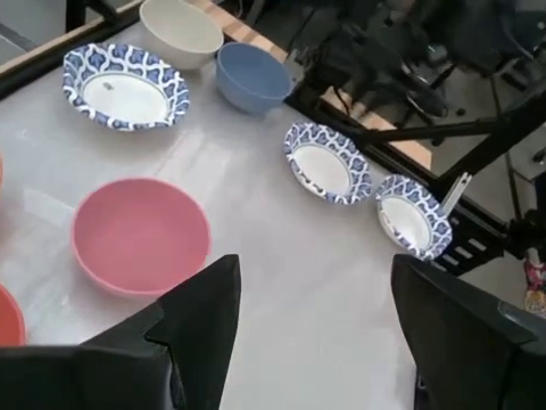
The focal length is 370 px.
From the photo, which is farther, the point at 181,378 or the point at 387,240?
the point at 387,240

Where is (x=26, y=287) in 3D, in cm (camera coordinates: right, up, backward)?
(-26.6, -8.9, -40.1)

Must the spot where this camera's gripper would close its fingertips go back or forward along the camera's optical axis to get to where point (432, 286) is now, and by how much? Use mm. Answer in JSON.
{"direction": "back", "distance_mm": 28}

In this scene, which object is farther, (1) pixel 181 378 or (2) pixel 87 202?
(2) pixel 87 202

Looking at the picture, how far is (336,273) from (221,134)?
317 millimetres

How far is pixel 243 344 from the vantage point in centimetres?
47.1

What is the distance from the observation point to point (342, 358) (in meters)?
0.518

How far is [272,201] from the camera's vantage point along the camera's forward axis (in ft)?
2.083

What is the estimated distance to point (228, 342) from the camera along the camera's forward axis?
92 millimetres

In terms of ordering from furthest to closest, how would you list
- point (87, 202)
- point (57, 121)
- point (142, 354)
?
1. point (57, 121)
2. point (87, 202)
3. point (142, 354)

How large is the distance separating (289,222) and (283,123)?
0.821 feet

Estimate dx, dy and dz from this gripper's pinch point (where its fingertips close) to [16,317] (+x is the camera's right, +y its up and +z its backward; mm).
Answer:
(-236, -78, -213)

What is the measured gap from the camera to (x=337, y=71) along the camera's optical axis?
27.69 inches

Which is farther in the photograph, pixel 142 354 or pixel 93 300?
pixel 93 300

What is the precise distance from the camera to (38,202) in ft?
1.491

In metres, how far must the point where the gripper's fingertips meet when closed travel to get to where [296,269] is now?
0.473

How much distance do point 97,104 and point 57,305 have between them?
1.034 ft

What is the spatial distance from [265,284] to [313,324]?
9.0cm

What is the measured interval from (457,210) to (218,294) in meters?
0.917

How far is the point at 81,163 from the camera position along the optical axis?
1.674ft

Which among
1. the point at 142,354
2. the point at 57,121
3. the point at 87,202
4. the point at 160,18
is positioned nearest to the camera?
the point at 142,354

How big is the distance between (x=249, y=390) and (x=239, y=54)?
60.3cm

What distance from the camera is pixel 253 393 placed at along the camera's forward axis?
441 mm

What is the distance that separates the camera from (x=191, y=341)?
67 millimetres

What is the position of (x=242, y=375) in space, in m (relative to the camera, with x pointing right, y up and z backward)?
(-0.037, -0.208, -0.449)

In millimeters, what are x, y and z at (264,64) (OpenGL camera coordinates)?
(-17, 289, -759)

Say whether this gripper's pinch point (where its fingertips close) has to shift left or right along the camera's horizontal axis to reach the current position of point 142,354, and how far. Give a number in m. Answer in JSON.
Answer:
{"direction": "left", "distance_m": 0.031}
